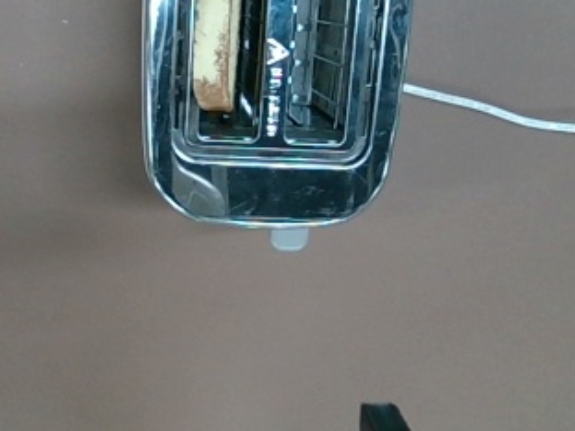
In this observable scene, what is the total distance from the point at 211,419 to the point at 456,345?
23.9cm

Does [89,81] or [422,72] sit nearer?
[89,81]

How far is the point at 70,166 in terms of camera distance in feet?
1.94

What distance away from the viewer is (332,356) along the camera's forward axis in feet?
2.24

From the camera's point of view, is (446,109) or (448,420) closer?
(446,109)

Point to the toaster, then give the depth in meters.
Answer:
(341, 185), 0.437 meters

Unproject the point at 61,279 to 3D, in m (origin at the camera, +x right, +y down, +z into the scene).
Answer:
(-0.200, 0.056, 0.618)

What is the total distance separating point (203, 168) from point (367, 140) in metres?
0.10

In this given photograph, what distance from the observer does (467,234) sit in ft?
2.18

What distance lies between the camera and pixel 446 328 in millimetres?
692

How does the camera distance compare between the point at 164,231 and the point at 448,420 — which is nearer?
the point at 164,231

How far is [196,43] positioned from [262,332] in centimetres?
33.0

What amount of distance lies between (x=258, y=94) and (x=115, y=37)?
20.1 cm

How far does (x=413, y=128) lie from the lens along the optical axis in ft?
2.06

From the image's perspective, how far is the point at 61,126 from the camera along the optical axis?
1.897ft

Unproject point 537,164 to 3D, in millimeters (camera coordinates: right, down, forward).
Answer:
(217, -46, 656)

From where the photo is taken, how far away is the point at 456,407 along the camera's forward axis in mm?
719

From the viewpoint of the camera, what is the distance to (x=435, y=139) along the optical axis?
63.3 cm

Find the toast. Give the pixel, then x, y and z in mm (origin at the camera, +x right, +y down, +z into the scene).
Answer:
[218,19], at (-41, -115, 409)
